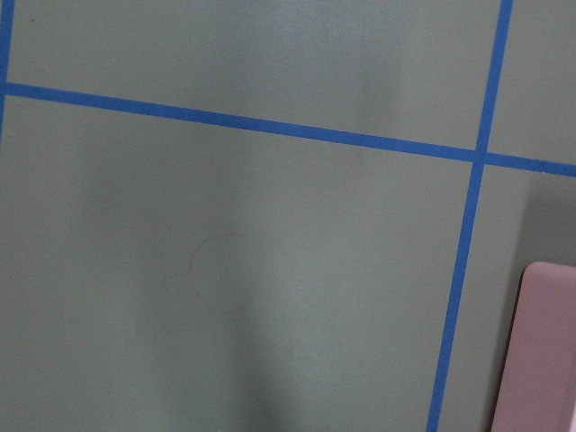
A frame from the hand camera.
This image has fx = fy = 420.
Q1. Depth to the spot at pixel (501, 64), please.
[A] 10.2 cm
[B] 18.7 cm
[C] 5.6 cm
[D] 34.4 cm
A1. D

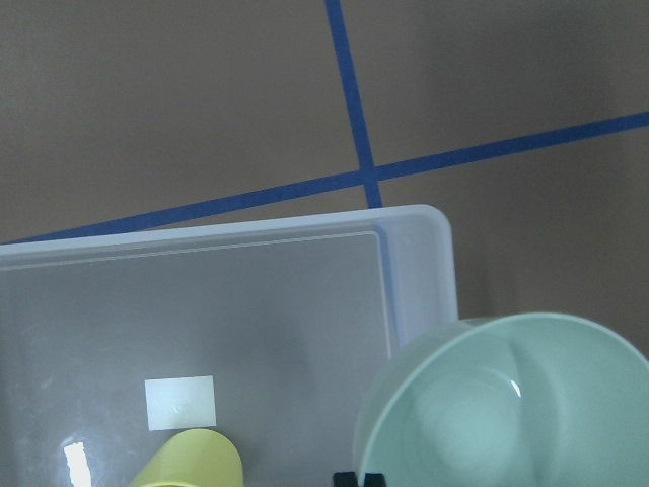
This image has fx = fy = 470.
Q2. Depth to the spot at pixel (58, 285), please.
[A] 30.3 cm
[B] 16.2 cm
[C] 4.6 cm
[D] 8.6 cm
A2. A

